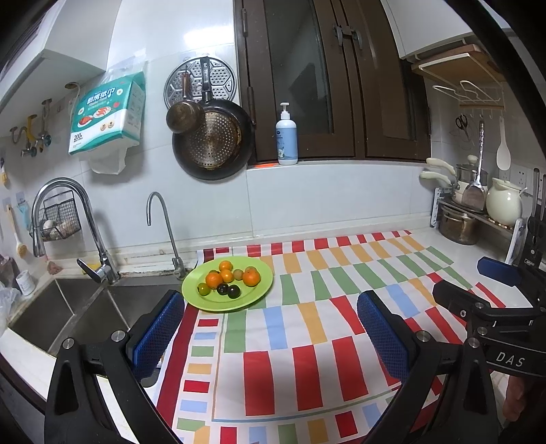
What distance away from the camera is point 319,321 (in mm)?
354

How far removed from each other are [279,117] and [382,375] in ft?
2.253

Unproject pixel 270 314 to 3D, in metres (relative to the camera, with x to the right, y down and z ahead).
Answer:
(0.000, 0.160, 0.386)

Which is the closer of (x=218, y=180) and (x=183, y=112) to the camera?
(x=183, y=112)

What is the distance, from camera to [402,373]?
2.16 inches

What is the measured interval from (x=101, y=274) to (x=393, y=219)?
99.2 centimetres

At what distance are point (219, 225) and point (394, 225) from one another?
0.602 m

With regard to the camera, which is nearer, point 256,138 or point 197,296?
point 197,296

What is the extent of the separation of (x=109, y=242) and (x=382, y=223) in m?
0.975

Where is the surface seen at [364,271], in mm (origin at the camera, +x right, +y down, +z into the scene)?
(237, 99, 483)

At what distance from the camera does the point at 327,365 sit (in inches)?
10.35

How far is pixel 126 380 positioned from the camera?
4.3 centimetres

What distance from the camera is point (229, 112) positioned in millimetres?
461

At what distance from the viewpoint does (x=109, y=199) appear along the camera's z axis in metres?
0.540

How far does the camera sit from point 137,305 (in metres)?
0.447

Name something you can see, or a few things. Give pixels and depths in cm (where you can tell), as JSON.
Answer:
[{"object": "green fruit", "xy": [204, 289], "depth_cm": 43.9}, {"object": "steel sink", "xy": [68, 314]}, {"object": "striped cloth", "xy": [307, 328], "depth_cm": 34.3}, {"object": "green plate", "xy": [259, 295], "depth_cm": 41.5}, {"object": "soap bottle", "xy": [286, 137], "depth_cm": 54.5}]

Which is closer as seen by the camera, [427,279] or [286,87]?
[427,279]

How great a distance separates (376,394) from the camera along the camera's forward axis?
0.195 metres
